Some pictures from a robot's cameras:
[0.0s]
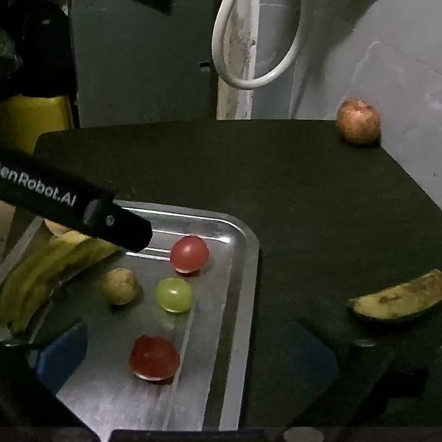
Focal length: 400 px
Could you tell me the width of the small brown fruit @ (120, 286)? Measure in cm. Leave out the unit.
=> 2.8
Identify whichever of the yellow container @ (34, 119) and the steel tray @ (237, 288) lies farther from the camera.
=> yellow container
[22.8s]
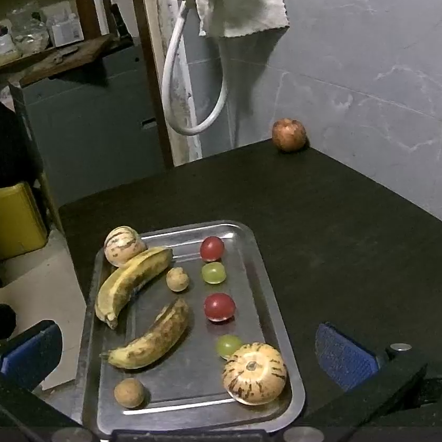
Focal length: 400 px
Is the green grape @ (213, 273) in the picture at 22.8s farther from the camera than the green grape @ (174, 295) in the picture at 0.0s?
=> yes
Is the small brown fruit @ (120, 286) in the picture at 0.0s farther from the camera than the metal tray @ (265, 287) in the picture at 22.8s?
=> no
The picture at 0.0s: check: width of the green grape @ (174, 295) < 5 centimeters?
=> yes
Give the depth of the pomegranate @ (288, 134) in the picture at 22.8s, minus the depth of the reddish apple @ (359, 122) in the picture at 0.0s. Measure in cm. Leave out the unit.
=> 21.5
